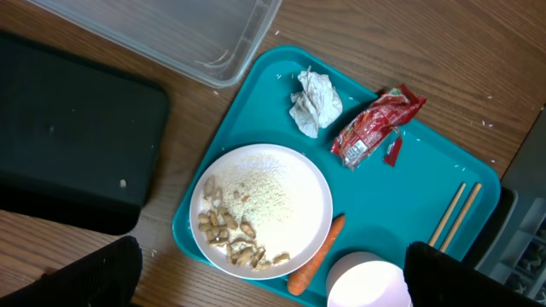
A gripper heading camera-right to come level with the red wrapper halts here. Which error is this, overshot or stopped short?
Answer: Stopped short
Is there more horizontal room between the teal tray at column 391, row 199 and the right edge of the photo than between it and the left edge?
Answer: No
